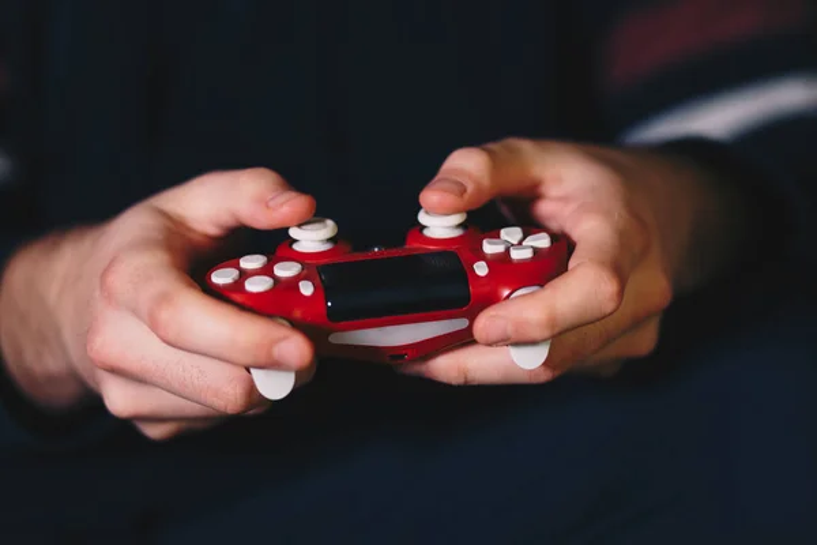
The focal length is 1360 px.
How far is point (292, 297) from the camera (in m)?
0.585
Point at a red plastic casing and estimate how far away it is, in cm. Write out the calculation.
Pixel: (414, 243)
Edges: (218, 294), (564, 270)
Size in the image = √((564 − 218)² + (294 − 270)²) = 347 px
Actual size ≈ 15.3 cm
Distance = focal length × actual size / size in the image = 1360 × 15.3 / 347 = 60.0 cm
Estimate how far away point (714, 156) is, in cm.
83.0
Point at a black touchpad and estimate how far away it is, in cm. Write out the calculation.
Pixel: (395, 286)
Edges: (324, 290), (467, 279)
Size in the image = √((467 − 324)² + (290 − 279)²) = 143 px
Actual size ≈ 6.3 cm
Distance = focal length × actual size / size in the image = 1360 × 6.3 / 143 = 59.9 cm
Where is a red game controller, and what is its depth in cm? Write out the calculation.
Pixel: (390, 289)
Edges: (218, 294), (564, 270)
Size in the image = √((564 − 218)² + (294 − 270)²) = 347 px
Actual size ≈ 15.3 cm
Distance = focal length × actual size / size in the image = 1360 × 15.3 / 347 = 60.0 cm
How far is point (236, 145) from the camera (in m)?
0.879
